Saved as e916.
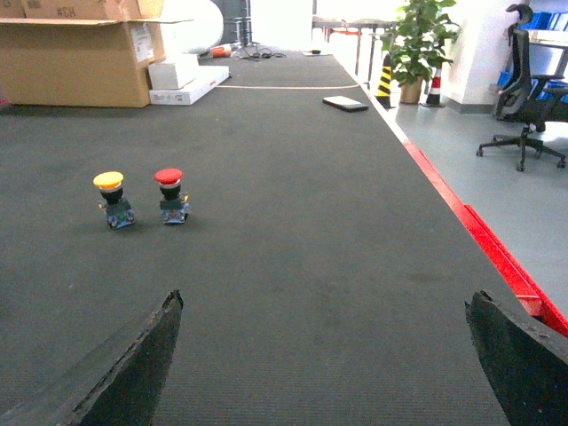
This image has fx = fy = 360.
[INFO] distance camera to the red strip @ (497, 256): 0.485 m.
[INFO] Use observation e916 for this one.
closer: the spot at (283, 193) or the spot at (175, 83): The spot at (283, 193).
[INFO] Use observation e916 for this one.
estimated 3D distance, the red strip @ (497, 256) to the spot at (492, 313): 0.457 m.
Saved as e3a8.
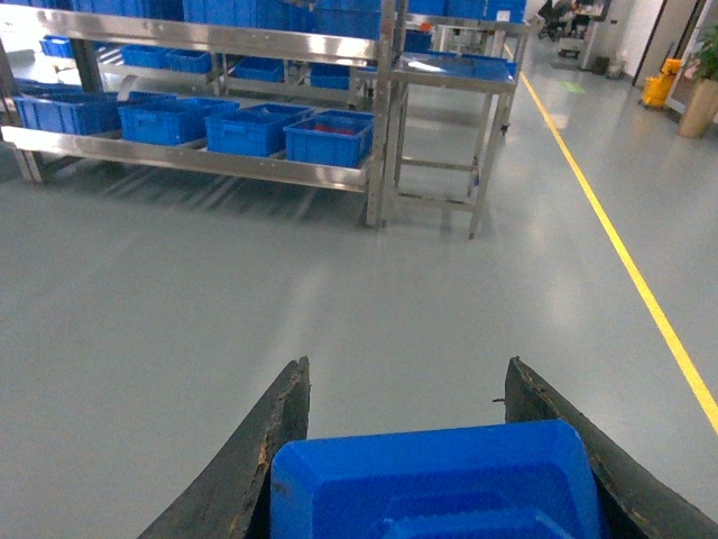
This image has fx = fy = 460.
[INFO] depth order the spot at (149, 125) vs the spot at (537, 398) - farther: The spot at (149, 125).
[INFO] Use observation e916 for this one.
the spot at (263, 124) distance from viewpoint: 1.003 m.
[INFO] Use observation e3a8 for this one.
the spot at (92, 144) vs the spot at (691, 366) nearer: The spot at (691, 366).
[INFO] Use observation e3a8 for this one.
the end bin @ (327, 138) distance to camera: 2.058 m.
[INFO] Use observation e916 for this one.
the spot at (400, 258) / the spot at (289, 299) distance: 0.167 m.
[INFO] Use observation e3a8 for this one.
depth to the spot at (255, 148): 2.173 m.
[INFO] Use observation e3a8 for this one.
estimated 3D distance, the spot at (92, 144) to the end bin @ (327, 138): 1.193 m.
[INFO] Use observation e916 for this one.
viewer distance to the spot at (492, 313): 0.091 m.
